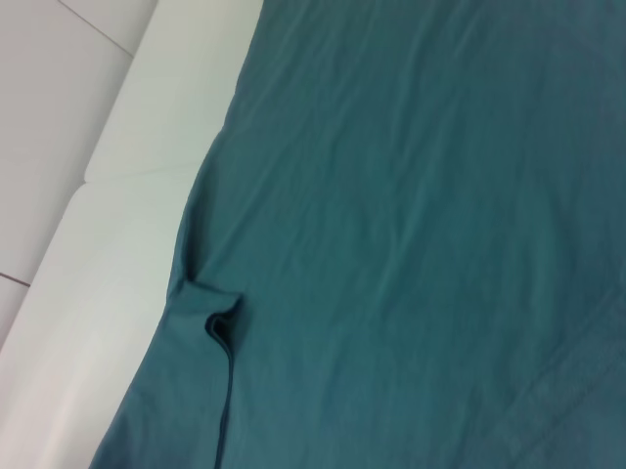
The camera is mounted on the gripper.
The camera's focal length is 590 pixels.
Measured from the camera, point (202, 437) is 45.8 cm away.
Measured from the camera, point (274, 319) is 46.5 cm away.
Measured from the camera, point (252, 304) is 48.9 cm away.
